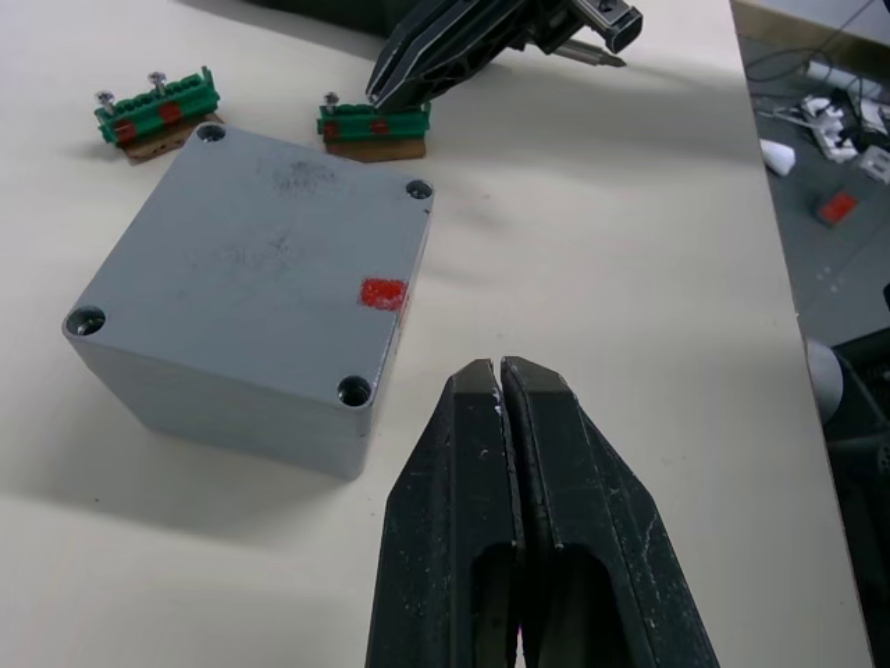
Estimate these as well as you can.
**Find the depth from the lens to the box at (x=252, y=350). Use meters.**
About 0.124 meters

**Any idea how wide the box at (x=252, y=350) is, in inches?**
About 2.8 inches

